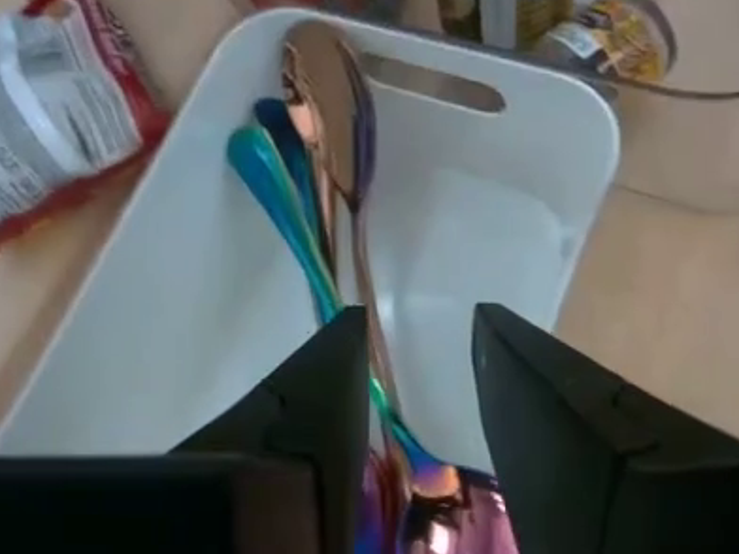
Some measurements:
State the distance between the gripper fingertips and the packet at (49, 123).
24.6cm
